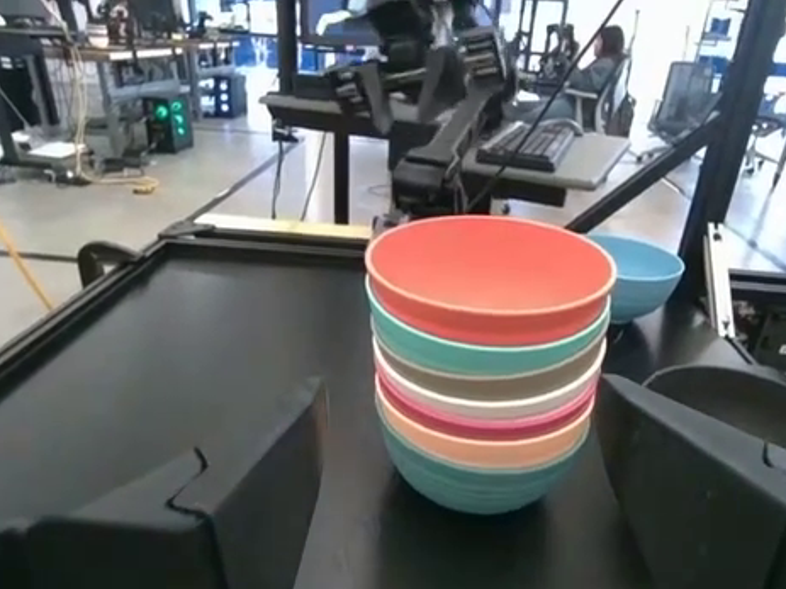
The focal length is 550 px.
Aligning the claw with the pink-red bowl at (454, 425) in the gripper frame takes 1.2 cm right and 11.6 cm down.
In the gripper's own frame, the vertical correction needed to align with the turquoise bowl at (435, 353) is 6.8 cm down.
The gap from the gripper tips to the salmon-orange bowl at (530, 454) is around 23.5 cm.
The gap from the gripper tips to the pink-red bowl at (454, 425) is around 21.4 cm.
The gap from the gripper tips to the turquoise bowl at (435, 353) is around 18.7 cm.
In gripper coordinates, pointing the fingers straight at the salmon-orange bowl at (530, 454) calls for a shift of 5.8 cm right and 13.7 cm down.
